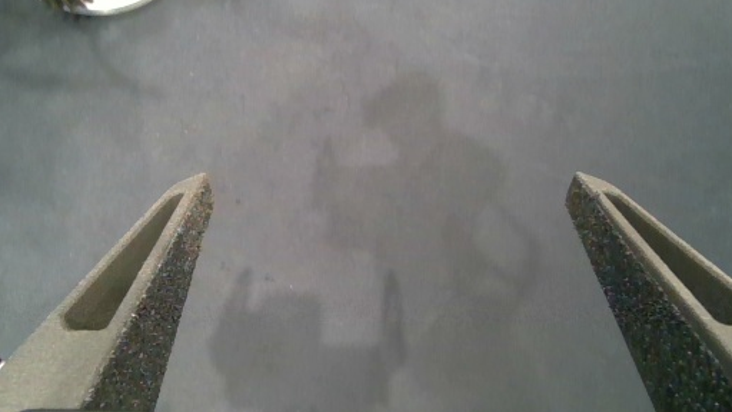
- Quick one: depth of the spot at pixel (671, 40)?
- 40.8 cm
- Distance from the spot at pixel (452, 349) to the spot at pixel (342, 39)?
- 24.8 cm
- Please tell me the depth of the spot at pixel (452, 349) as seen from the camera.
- 33.6 cm
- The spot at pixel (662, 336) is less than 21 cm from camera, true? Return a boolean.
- true
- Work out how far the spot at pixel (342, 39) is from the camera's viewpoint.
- 36.0 cm
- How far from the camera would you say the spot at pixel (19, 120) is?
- 31.3 cm
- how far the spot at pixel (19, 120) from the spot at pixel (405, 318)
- 30.6 cm
